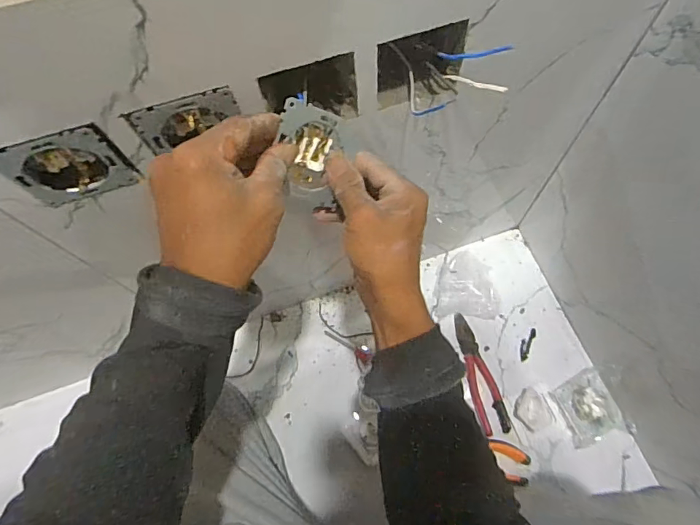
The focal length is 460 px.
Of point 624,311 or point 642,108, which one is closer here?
point 642,108

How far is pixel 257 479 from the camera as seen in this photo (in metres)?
0.558

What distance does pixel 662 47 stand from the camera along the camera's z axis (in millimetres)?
416

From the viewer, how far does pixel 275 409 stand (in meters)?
0.746

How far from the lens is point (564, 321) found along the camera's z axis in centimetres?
77.0

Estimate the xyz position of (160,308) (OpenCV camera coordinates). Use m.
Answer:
(-0.113, 0.027, 0.285)

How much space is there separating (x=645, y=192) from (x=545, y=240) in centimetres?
25.8

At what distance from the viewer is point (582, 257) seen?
0.673 m

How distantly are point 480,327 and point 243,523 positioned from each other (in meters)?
0.459

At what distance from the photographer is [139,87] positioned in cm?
30.8

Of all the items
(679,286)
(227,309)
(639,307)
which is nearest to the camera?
(227,309)

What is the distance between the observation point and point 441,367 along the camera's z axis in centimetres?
36.1

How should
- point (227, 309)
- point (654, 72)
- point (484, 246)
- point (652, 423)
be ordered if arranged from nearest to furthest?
point (227, 309) < point (654, 72) < point (652, 423) < point (484, 246)

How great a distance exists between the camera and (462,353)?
29.69 inches

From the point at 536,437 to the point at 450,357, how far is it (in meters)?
0.442

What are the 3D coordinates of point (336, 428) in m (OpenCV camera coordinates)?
(-0.020, 0.264, 0.737)

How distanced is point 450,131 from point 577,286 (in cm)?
38.5

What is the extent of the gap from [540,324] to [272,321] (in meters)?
0.458

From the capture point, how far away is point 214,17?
39.4cm

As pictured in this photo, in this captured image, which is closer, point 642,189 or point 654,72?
point 654,72

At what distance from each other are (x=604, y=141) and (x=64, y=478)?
604 millimetres

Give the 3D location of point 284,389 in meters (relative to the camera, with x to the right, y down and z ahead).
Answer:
(-0.105, 0.207, 0.758)

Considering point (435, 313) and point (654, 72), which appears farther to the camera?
point (435, 313)
